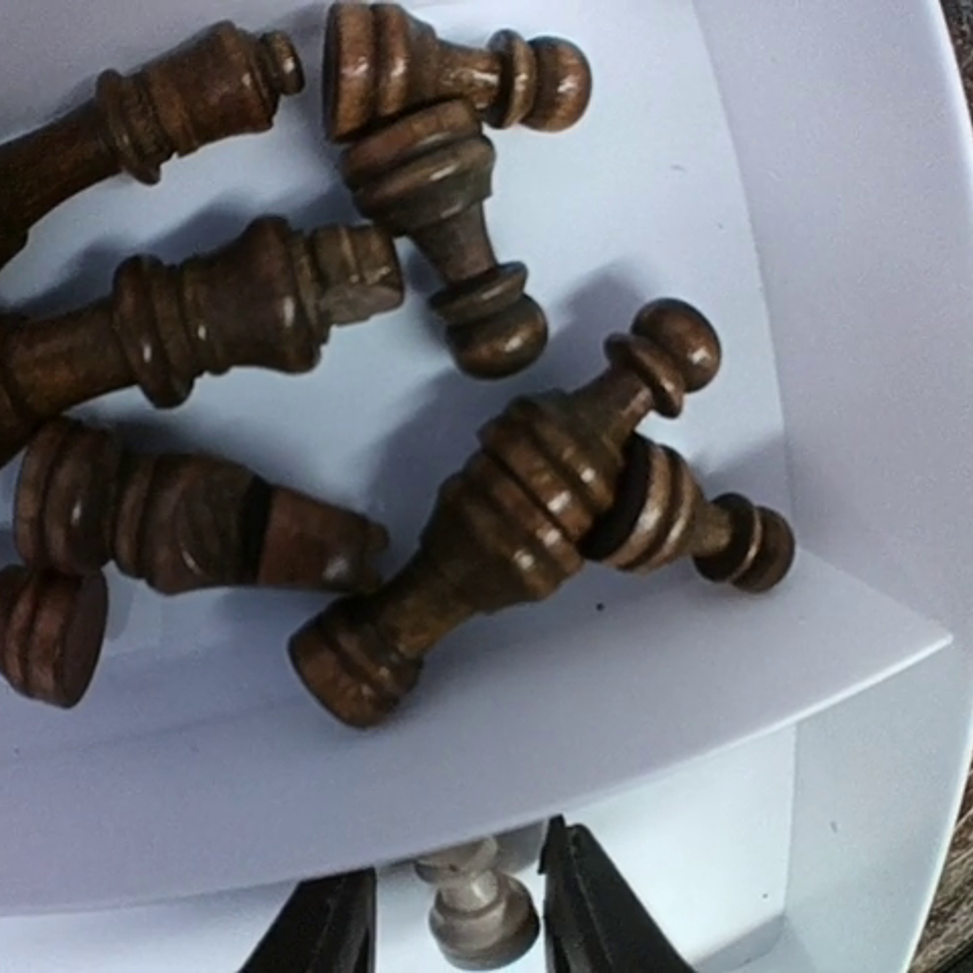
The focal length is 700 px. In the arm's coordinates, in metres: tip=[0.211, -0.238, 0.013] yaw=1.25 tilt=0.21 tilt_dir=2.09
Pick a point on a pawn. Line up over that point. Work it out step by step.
Pawn: at (390, 65)
Going straight down, the gripper lands at: (459, 858)
Offset right in the image ≈ -0.007 m
Offset up in the image ≈ 0.100 m
Image right, in the arm's axes = (cos(yaw), sin(yaw)) = (cos(1.25), sin(1.25)) = (0.315, 0.949)
Image up, in the arm's axes = (-sin(yaw), cos(yaw)) = (-0.949, 0.315)
Move = offset right × image right + offset up × image up = -0.007 × (0.315, 0.949) + 0.100 × (-0.949, 0.315) = (-0.097, 0.025) m
Target = tip + move = (0.211, -0.238) + (-0.097, 0.025) = (0.114, -0.213) m
Distance to move = √((-0.097)² + 0.025²) = 0.100 m
Already lined up (within 0.02 m)? 0.100 ≥ 0.02, so no
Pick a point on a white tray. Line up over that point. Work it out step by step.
White tray: at (769, 167)
Going straight down, the gripper lands at: (459, 858)
Offset right in the image ≈ 0.038 m
Offset up in the image ≈ 0.094 m
Image right, in the arm's axes = (cos(yaw), sin(yaw)) = (cos(1.25), sin(1.25)) = (0.315, 0.949)
Image up, in the arm's axes = (-sin(yaw), cos(yaw)) = (-0.949, 0.315)
Move = offset right × image right + offset up × image up = 0.038 × (0.315, 0.949) + 0.094 × (-0.949, 0.315) = (-0.077, 0.066) m
Target = tip + move = (0.211, -0.238) + (-0.077, 0.066) = (0.134, -0.172) m
Distance to move = √((-0.077)² + 0.066²) = 0.101 m
Already lined up (within 0.02 m)? 0.101 ≥ 0.02, so no
